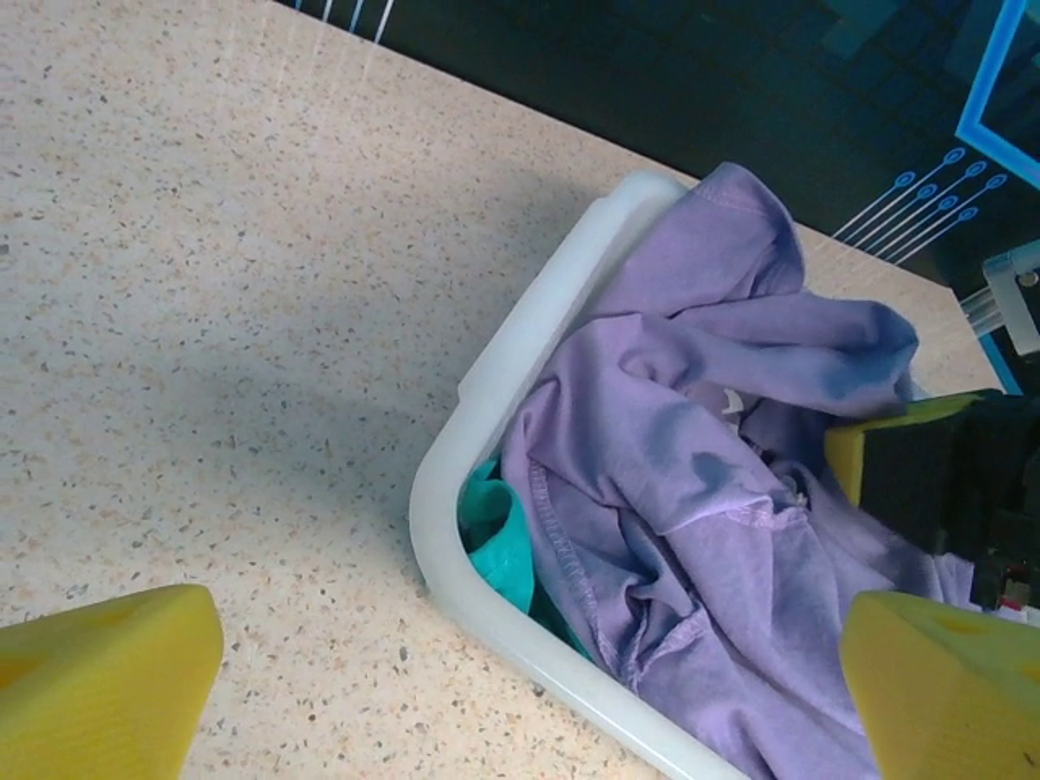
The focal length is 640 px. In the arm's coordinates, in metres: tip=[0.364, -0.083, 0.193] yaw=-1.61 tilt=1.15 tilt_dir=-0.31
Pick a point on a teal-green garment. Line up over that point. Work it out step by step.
Teal-green garment: at (494, 545)
Where the gripper would land: (277, 733)
Offset right in the image: about 0.043 m
Offset up in the image: about 0.052 m
Image right, in the arm's axes = (cos(yaw), sin(yaw)) = (cos(-1.61), sin(-1.61)) = (-0.039, -0.999)
Image up, in the arm's axes = (-sin(yaw), cos(yaw)) = (0.999, -0.039)
Move = offset right * image right + offset up * image up = 0.043 * (-0.039, -0.999) + 0.052 * (0.999, -0.039) = (0.050, -0.045) m
New position = tip + move = (0.364, -0.083) + (0.050, -0.045) = (0.414, -0.128) m
Distance to move = sqrt(0.050^2 + (-0.045)^2) = 0.067 m
Lined up before the move (within 0.02 m)? 0.067 >= 0.02, so no
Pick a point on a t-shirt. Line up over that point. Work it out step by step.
T-shirt: at (699, 472)
Where the gripper would land: (277, 733)
Offset right in the image: about 0.122 m
Offset up in the image: about 0.091 m
Image right, in the arm's axes = (cos(yaw), sin(yaw)) = (cos(-1.61), sin(-1.61)) = (-0.039, -0.999)
Image up, in the arm's axes = (-sin(yaw), cos(yaw)) = (0.999, -0.039)
Move = offset right * image right + offset up * image up = 0.122 * (-0.039, -0.999) + 0.091 * (0.999, -0.039) = (0.086, -0.125) m
New position = tip + move = (0.364, -0.083) + (0.086, -0.125) = (0.450, -0.208) m
Distance to move = sqrt(0.086^2 + (-0.125)^2) = 0.152 m
Lined up before the move (within 0.02 m)? 0.152 >= 0.02, so no
